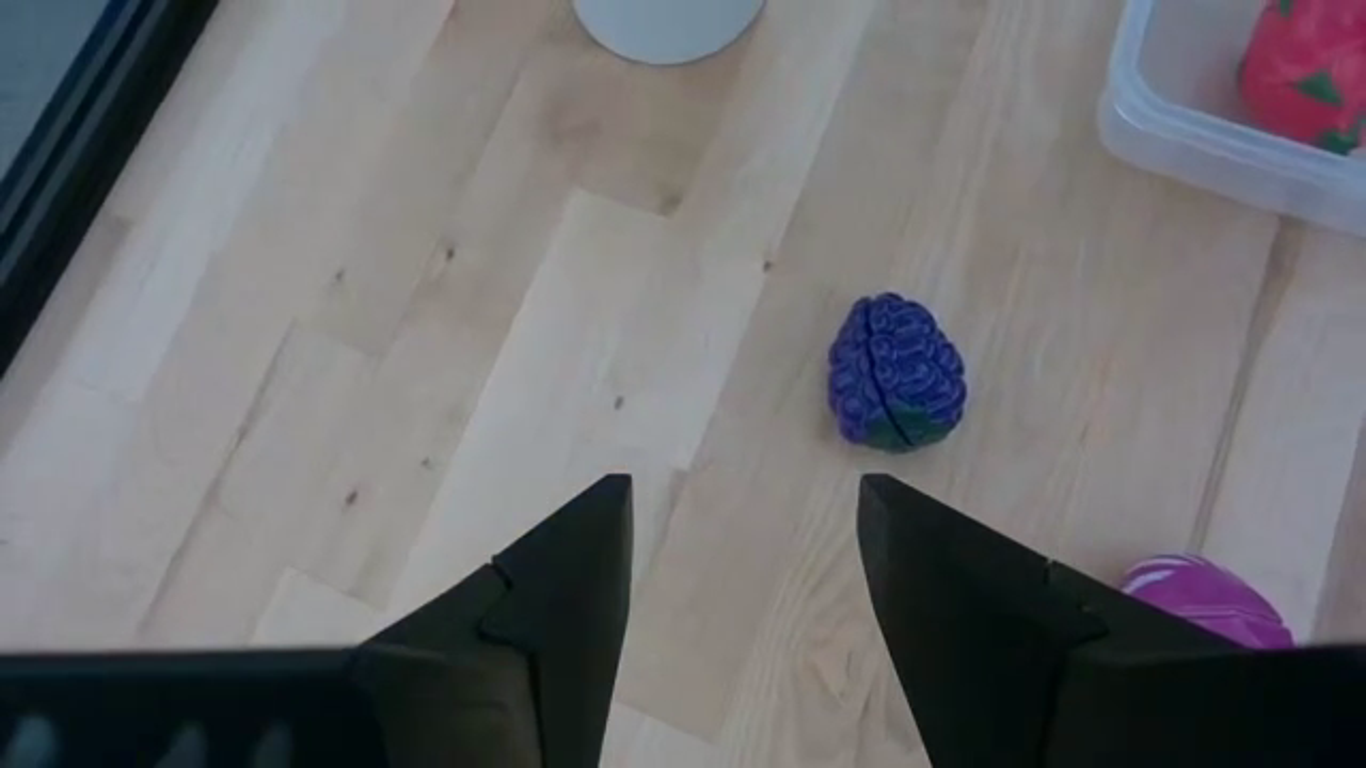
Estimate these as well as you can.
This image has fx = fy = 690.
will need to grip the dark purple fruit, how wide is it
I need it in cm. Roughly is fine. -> 5 cm.
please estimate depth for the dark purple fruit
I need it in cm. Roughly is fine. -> 24 cm.
